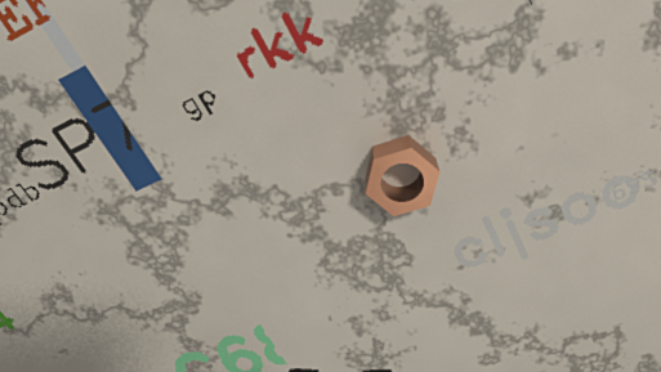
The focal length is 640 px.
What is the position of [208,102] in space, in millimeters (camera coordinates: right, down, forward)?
(-35, -24, 186)

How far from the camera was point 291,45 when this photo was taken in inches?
6.99

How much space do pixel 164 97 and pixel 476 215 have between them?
100 mm

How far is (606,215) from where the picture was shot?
19.8 centimetres

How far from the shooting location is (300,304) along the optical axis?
0.216m

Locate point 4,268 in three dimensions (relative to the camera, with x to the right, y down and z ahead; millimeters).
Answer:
(-106, 27, 213)

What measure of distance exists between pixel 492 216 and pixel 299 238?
61 mm

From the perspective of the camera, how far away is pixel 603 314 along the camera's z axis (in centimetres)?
21.4

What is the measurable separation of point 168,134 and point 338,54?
56 millimetres

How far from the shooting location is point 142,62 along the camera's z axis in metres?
0.181

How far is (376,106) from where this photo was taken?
18.5cm

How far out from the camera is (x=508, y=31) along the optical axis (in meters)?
0.174

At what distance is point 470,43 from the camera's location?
0.577 ft
